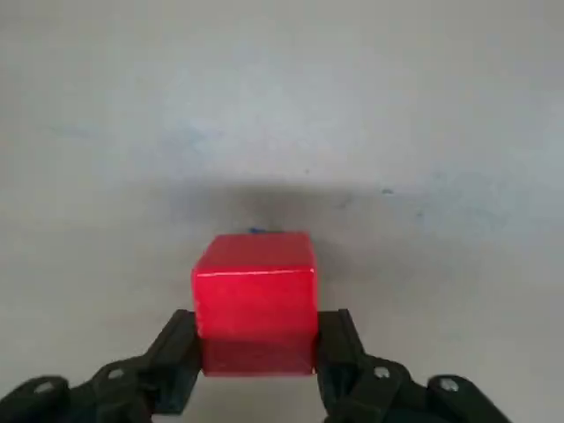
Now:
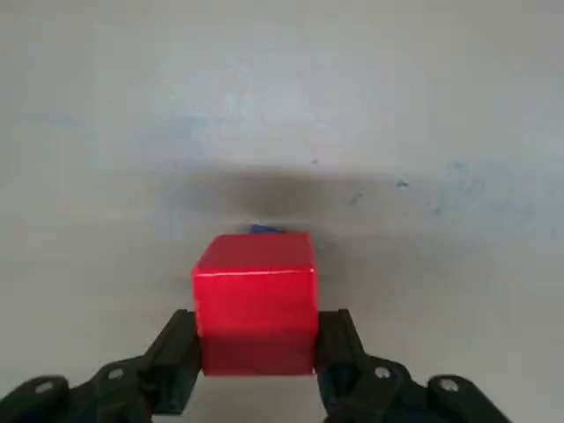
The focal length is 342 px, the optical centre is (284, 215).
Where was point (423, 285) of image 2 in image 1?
[411, 287]
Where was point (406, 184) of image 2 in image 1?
[391, 192]
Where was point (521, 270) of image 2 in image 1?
[502, 274]
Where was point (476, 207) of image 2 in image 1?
[459, 214]
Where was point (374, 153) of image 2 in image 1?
[363, 164]
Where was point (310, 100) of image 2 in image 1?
[303, 115]
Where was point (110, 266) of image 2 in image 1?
[115, 270]
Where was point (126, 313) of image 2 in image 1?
[129, 315]
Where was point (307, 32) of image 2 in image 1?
[300, 53]
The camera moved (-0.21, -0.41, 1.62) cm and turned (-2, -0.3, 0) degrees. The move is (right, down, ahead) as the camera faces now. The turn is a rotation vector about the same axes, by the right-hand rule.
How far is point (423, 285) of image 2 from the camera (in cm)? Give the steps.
Match in image 1: (411, 287)
Lens distortion: small
Corrected for the turn = (411, 287) rotated by (2, 0.3, 0) degrees = (412, 275)
Parallax in x = 412 - 423 = -11 px
Pixels from centre = 412 - 284 = 128 px
Depth = (focal length * move right - pixels from centre * move ahead) / parallax = (342 * (-0.21) - 128 * 1.62) / (-11) = (-71.82 - 207.36) / (-11) = -279.18 / (-11) = 25.4 cm
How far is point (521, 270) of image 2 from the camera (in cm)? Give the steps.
Match in image 1: (502, 274)
Lens distortion: small
Corrected for the turn = (502, 274) rotated by (2, 0.3, 0) degrees = (503, 262)
Parallax in x = 503 - 521 = -18 px
Pixels from centre = 503 - 284 = 219 px
Depth = (focal length * move right - pixels from centre * move ahead) / parallax = (342 * (-0.21) - 219 * 1.62) / (-18) = (-71.82 - 354.78) / (-18) = -426.6 / (-18) = 23.7 cm
